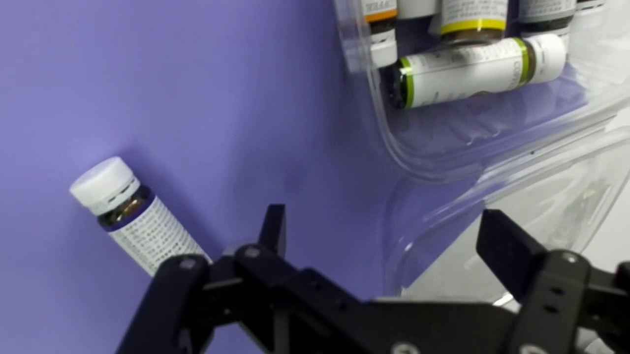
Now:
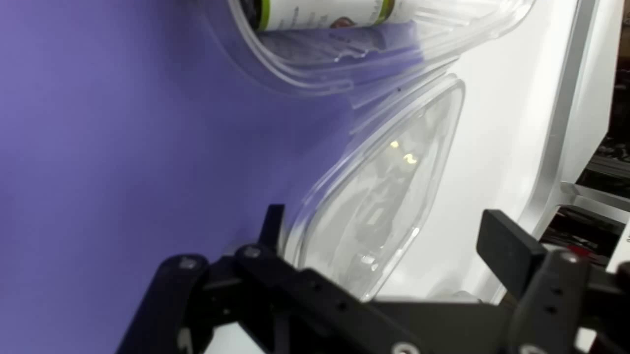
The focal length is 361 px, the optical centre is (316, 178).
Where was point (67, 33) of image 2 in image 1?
[272, 132]
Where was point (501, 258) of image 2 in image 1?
on the gripper
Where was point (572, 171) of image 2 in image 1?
out of view
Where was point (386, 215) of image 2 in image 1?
hidden
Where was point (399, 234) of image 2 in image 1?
hidden
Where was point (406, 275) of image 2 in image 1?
hidden
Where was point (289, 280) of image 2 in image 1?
on the gripper
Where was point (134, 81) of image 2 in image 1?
[310, 155]
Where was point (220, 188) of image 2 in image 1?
[367, 223]
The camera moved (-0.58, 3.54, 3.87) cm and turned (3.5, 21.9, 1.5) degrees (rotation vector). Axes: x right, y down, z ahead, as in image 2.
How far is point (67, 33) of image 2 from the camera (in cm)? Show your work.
Match in image 1: (272, 132)
Lens distortion: small
Corrected for the turn = (272, 132) rotated by (-3.5, -21.9, -1.5) degrees = (117, 153)
Parallax in y = 153 - 33 = 120 px
Pixels from centre = 153 - 178 = -25 px
Depth = (focal length * move down - pixels from centre * move ahead) / parallax = (361 * 3.54 - (-25) * 3.87) / 120 = (1277.94 - (-96.75)) / 120 = 1374.69 / 120 = 11.5 cm
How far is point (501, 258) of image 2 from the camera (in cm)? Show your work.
Match in image 1: it moves with the camera, so can't triangulate
Depth by eye ≈ 14.2 cm
